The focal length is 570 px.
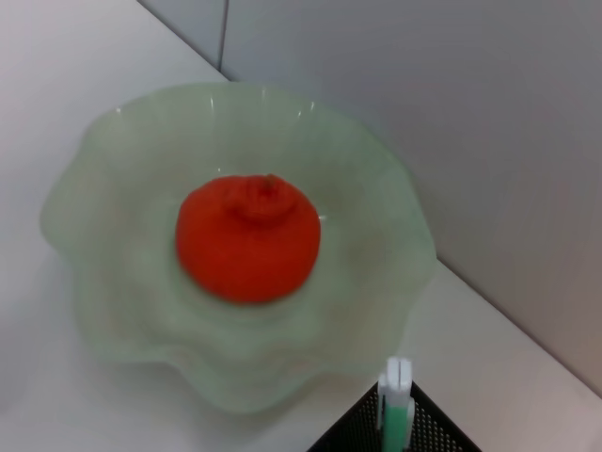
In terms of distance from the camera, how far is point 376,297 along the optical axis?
344 mm

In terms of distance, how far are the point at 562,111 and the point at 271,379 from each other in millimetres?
209

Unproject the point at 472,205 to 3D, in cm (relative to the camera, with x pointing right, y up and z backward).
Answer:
(10.3, 1.4, -35.7)

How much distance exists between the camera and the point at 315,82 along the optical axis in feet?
1.300

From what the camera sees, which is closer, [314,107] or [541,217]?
[541,217]

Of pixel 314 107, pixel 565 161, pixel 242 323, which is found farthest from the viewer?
pixel 314 107

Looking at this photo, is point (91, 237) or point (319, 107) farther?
point (319, 107)

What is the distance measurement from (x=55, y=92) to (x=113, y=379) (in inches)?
8.83

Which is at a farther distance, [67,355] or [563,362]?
[563,362]

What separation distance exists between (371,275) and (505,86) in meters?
0.133

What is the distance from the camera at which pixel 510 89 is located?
29.9 cm

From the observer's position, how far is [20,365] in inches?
11.86

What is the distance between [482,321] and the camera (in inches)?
15.06

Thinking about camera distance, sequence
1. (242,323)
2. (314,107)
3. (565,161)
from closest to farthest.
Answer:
(565,161) < (242,323) < (314,107)

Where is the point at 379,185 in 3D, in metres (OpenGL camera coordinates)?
(0.047, 0.027, -0.367)

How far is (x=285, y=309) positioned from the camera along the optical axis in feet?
1.144

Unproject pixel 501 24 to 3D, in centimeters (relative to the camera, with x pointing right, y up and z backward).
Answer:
(9.6, 10.0, -28.5)

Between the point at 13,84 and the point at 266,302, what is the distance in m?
0.247

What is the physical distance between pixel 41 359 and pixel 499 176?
0.893ft

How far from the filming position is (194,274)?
1.077 feet

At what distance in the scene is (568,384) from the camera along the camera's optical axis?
1.211 feet

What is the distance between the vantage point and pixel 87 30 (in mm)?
463

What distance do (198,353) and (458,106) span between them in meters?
0.202
